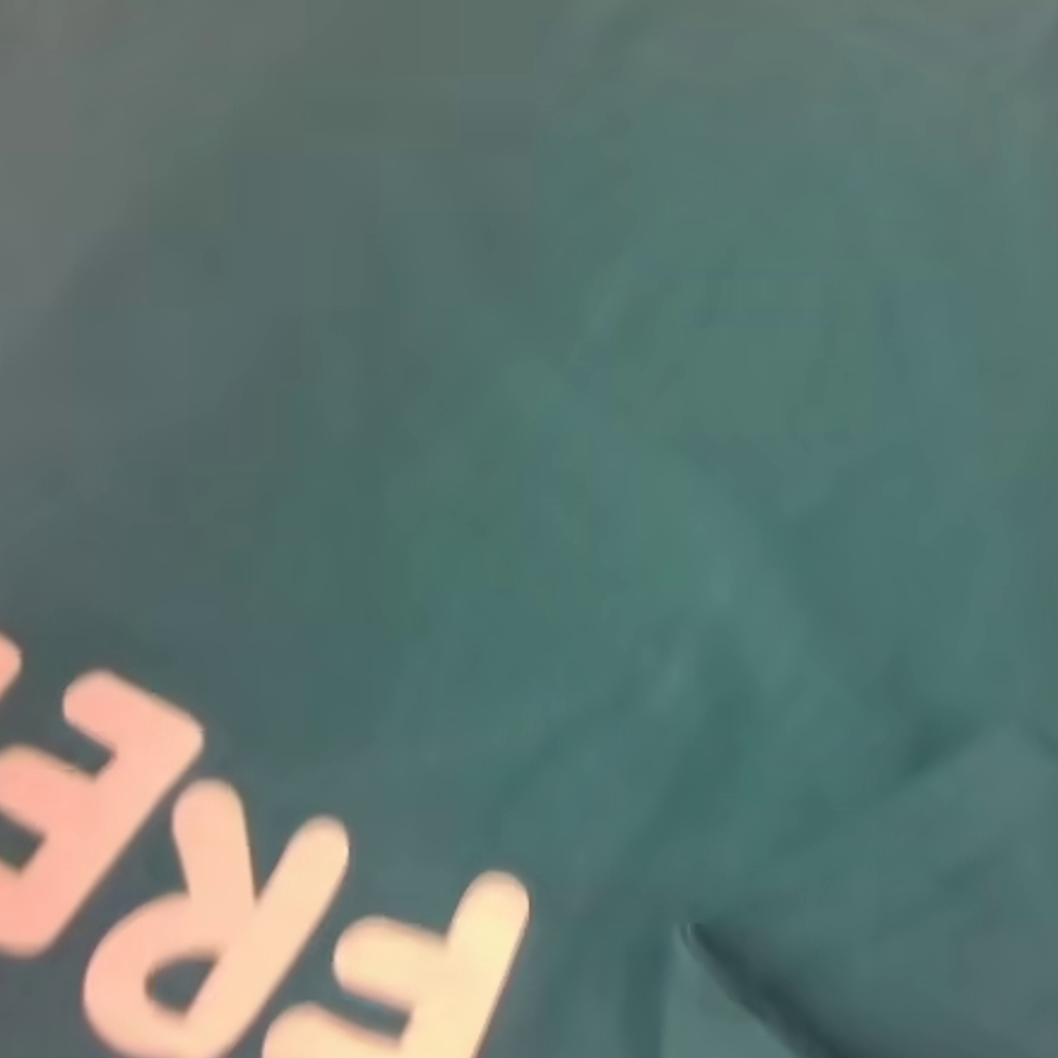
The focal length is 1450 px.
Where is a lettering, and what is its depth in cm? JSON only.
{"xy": [186, 905], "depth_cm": 27.1}
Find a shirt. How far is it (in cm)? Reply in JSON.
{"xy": [715, 436], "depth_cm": 34.7}
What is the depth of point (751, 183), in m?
0.402
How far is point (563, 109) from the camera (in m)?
0.414
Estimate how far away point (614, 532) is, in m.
0.328
